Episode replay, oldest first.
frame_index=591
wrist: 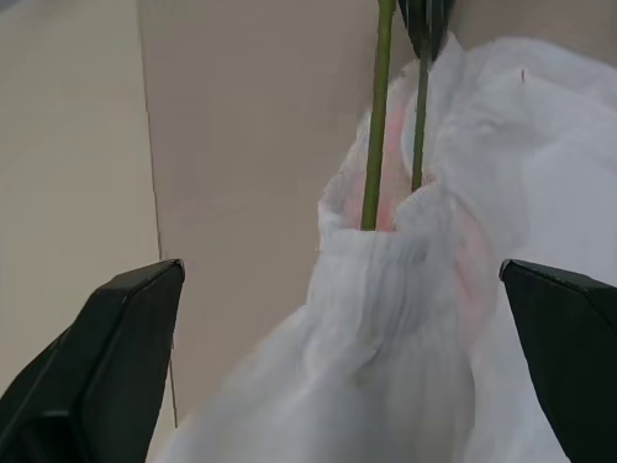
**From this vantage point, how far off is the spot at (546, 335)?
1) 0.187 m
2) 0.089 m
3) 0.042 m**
2)

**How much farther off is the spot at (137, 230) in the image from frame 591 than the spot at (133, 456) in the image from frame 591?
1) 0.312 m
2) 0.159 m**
1)

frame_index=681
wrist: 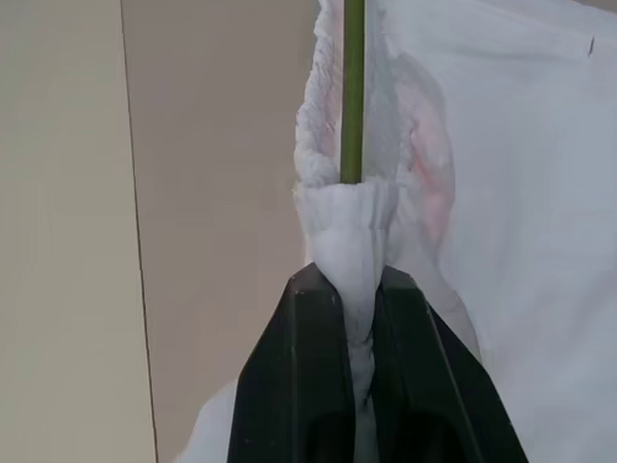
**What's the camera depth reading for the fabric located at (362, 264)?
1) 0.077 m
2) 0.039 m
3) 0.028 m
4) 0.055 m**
1)

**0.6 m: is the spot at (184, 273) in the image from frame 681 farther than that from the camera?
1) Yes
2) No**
2)

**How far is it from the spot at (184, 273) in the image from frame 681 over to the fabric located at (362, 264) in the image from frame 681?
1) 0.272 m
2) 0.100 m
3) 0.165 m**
1)

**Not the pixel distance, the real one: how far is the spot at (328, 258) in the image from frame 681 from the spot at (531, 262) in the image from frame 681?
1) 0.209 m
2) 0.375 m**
1)

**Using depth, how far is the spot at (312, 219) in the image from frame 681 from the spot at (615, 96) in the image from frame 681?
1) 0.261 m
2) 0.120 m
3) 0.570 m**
1)

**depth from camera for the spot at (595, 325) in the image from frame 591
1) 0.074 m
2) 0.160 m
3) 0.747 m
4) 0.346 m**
1)

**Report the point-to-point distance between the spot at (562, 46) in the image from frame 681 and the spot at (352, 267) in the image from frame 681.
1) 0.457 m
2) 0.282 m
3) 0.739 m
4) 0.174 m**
2)

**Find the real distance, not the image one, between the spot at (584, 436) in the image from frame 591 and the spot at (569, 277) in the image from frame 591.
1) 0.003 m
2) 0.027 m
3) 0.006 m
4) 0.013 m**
2)

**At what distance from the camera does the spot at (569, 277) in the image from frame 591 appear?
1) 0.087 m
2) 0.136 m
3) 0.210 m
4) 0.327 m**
1)

